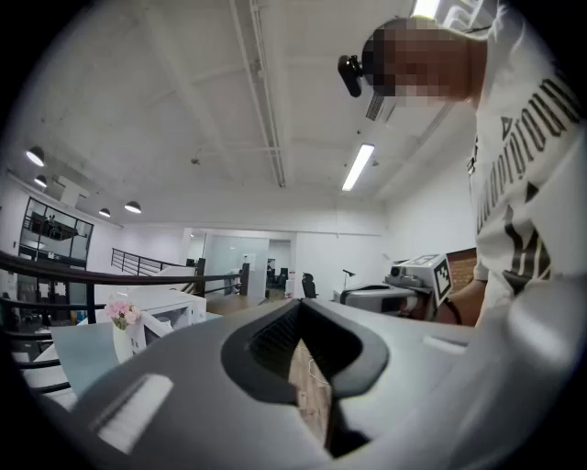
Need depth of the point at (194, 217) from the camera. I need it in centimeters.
About 365.4 cm.
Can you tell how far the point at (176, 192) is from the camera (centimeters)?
Estimated at 376.8 cm.
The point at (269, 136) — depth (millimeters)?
It's roughly 2228 mm from the lens.
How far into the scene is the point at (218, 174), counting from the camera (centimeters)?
351.6 cm or so.
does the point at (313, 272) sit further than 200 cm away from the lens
yes
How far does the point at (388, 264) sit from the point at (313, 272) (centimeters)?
It comes to 204.7 cm.
